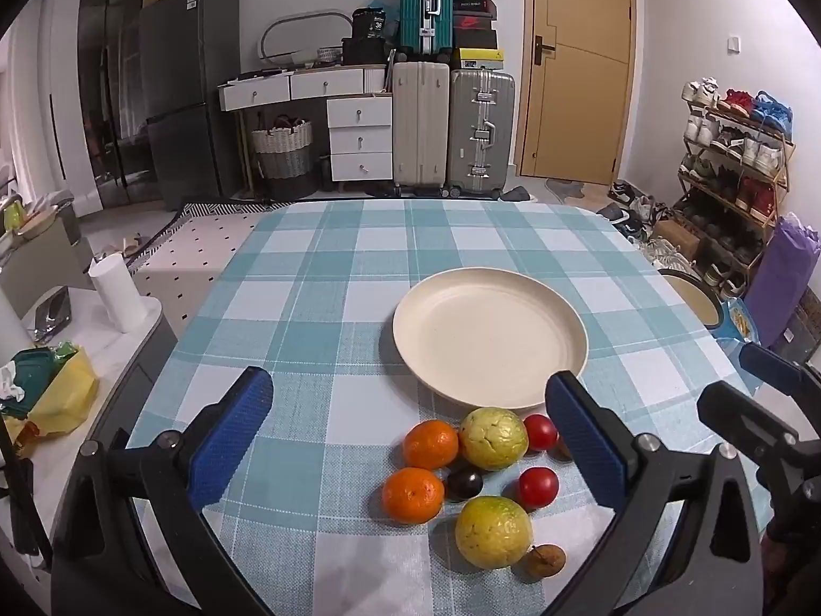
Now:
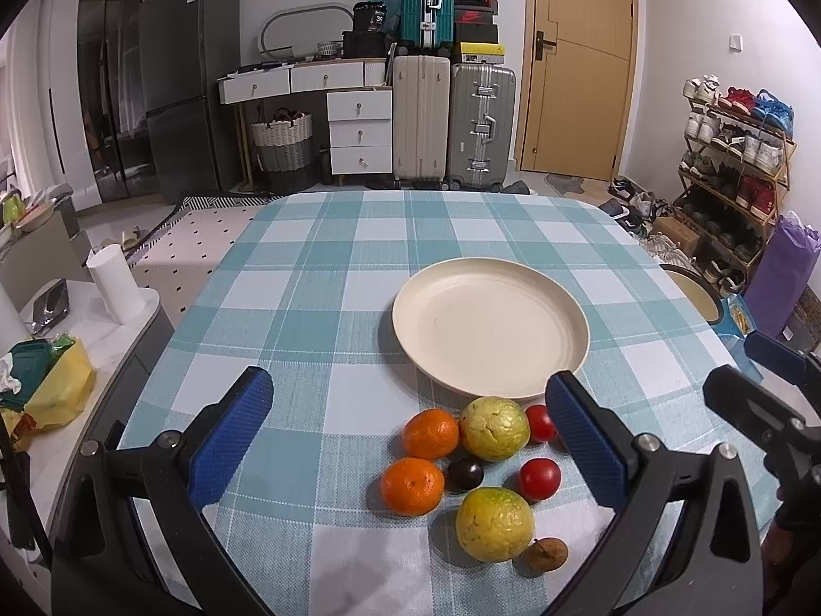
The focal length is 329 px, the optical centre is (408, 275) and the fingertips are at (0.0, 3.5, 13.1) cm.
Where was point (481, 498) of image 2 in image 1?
[480, 507]
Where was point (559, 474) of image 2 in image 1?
[557, 482]
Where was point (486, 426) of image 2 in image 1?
[484, 437]
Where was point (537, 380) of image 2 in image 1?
[536, 391]
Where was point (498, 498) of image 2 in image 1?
[496, 507]
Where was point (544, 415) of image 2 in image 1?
[543, 424]
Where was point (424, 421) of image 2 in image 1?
[425, 432]
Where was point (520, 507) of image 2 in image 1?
[518, 515]
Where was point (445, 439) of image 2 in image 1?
[444, 449]
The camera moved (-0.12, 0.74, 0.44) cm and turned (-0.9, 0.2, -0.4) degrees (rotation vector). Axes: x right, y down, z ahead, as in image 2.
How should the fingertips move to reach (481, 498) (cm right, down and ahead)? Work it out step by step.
Match in image 1: (480, 507)
Lens distortion: too large to triangulate
Estimated depth ≈ 17.8 cm
Right of the camera ≈ 4.9 cm
Down from the camera ≈ 14.9 cm
From the fingertips = (right, down, depth) − fingertips = (4.9, 14.9, 17.8) − (0.0, 3.5, 13.1) = (4.9, 11.4, 4.7) cm
Would the fingertips close on that exact spot? no
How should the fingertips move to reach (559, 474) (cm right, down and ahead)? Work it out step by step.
Match in image 1: (557, 482)
Lens distortion: too large to triangulate
Estimated depth ≈ 20.3 cm
Right of the camera ≈ 11.8 cm
Down from the camera ≈ 15.6 cm
From the fingertips = (right, down, depth) − fingertips = (11.8, 15.6, 20.3) − (0.0, 3.5, 13.1) = (11.8, 12.1, 7.2) cm
Would the fingertips close on that exact spot? no
